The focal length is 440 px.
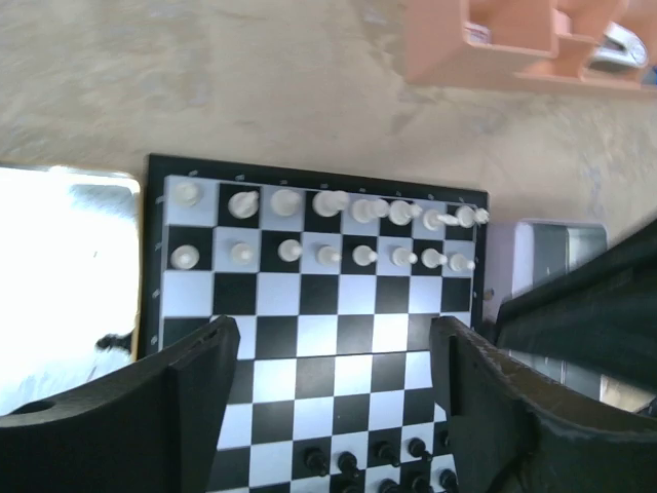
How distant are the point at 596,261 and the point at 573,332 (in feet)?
0.09

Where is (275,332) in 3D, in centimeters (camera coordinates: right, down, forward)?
(-3.9, 6.4, 33.2)

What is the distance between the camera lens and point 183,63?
0.32m

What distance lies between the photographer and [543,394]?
79 mm

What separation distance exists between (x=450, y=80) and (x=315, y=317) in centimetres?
23.2

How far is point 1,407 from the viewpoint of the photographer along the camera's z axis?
0.957 feet

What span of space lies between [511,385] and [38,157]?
12.58 inches

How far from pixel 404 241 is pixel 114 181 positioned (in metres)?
0.22

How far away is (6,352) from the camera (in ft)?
0.96

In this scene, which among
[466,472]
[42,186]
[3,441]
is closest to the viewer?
[3,441]

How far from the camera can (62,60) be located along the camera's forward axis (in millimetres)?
301

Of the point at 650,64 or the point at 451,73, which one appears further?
the point at 650,64

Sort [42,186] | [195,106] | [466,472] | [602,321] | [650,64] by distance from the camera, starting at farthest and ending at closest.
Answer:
[650,64], [195,106], [42,186], [602,321], [466,472]

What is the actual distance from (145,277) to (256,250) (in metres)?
0.07

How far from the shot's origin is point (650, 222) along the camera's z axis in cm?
15.1

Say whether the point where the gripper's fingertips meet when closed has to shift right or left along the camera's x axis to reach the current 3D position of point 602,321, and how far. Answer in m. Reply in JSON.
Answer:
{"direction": "right", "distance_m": 0.096}

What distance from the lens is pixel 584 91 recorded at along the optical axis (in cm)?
42.4

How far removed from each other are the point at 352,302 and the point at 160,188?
162 millimetres

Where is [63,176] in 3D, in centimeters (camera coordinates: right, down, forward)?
(-17.2, -4.6, 29.9)

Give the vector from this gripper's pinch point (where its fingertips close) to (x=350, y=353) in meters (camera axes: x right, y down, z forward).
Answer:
(0.014, 0.059, 0.203)

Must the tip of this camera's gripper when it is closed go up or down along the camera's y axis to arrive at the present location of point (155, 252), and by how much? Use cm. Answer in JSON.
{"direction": "up", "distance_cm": 2.2}

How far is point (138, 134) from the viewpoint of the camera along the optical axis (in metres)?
0.32

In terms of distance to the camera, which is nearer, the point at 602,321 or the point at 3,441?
the point at 3,441

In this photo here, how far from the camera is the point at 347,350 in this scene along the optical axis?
1.148 ft

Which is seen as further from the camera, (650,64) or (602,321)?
(650,64)

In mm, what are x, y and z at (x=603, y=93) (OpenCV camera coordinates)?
(284, -158, 433)

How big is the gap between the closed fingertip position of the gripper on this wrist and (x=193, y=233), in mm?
194
